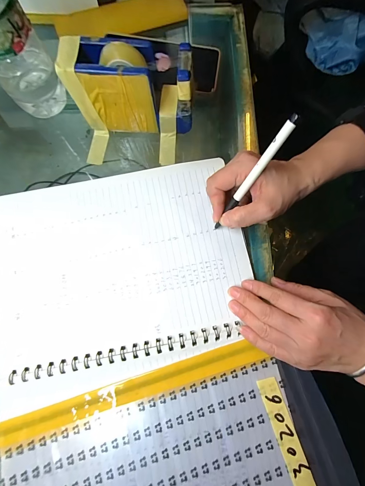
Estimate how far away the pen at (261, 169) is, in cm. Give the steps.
Opposite edges: (298, 114), (226, 212)
True span across the view ≈ 12.1 cm
Apparent span = √((298 − 226)² + (212 − 114)²) = 122 px
Focal length ≈ 250 px
Depth = focal length × true span ÷ apparent span = 250 × 12.1 ÷ 122 = 24.8 cm
